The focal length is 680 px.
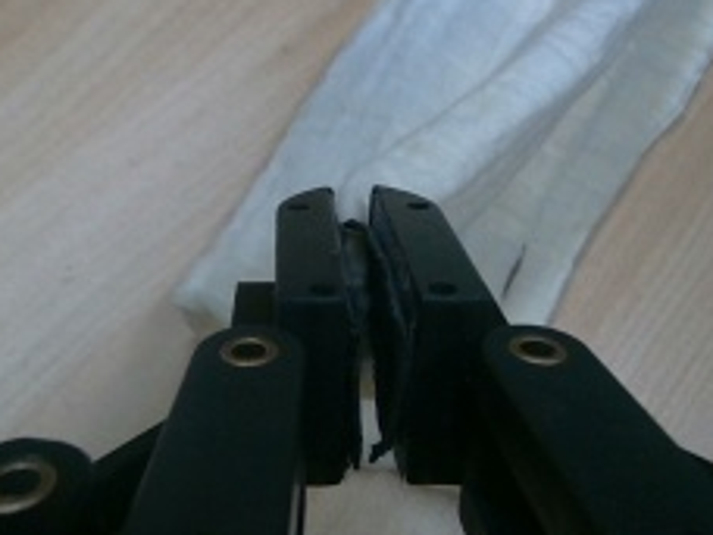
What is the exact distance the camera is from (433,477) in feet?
0.28

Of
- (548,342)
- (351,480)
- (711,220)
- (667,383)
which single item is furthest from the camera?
(711,220)

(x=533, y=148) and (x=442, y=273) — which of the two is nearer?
(x=442, y=273)

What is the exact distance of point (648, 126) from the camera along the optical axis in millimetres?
186

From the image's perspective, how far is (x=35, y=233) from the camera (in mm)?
147

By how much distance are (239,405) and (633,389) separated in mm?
116

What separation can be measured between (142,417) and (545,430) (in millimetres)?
94

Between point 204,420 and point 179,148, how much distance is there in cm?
11.1

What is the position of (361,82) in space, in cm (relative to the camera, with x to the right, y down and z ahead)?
(0.1, -4.7, 17.4)

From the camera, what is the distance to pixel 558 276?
0.16 m

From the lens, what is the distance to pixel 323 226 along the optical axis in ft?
0.32

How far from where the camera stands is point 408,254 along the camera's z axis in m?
0.09

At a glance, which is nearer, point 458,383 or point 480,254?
point 458,383

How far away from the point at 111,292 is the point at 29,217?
27 millimetres

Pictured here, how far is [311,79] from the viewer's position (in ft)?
0.58

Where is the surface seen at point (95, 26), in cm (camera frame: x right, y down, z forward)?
(-6.9, -6.4, 17.3)

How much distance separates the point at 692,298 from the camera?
168 millimetres

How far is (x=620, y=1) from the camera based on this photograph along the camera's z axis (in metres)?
0.19

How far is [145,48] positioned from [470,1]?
0.09 meters

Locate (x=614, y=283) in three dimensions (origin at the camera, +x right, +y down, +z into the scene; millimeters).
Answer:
(61, 4, 166)

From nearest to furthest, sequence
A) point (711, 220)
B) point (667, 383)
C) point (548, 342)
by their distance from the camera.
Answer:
point (548, 342), point (667, 383), point (711, 220)

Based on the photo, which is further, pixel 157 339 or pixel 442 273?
pixel 157 339
